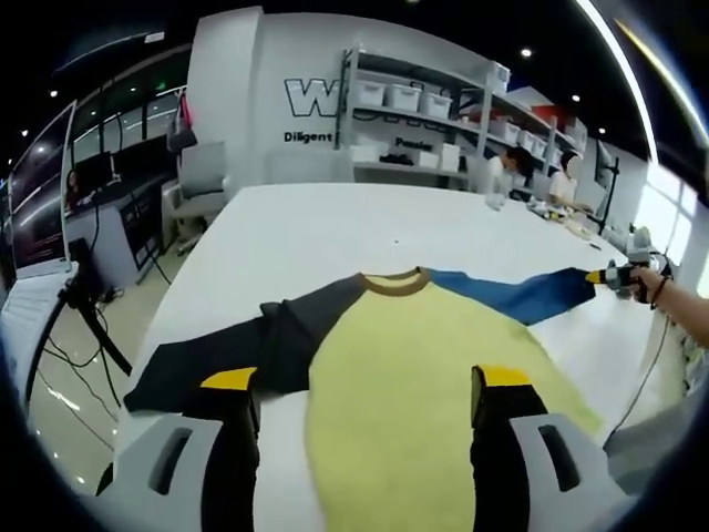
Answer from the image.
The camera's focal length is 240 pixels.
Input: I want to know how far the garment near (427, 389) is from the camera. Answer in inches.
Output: approx. 9.2 inches
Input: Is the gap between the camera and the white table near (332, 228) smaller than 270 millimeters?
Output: no
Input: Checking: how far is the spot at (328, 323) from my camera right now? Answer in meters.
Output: approx. 0.314 meters
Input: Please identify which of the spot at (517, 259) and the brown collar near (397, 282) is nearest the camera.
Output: the brown collar near (397, 282)
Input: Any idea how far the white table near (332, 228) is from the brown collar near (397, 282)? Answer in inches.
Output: approx. 9.9 inches
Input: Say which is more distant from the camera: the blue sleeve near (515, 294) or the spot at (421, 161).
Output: the spot at (421, 161)
